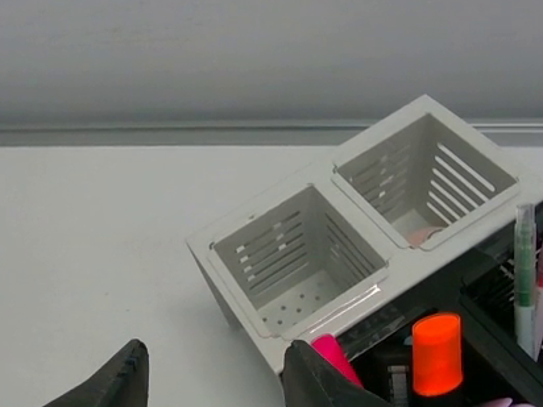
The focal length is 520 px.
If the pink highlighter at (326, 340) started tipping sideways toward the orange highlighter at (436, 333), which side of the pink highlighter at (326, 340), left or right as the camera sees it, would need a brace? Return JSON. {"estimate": "right"}
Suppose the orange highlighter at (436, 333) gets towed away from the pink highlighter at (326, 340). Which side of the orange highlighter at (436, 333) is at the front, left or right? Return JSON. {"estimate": "right"}
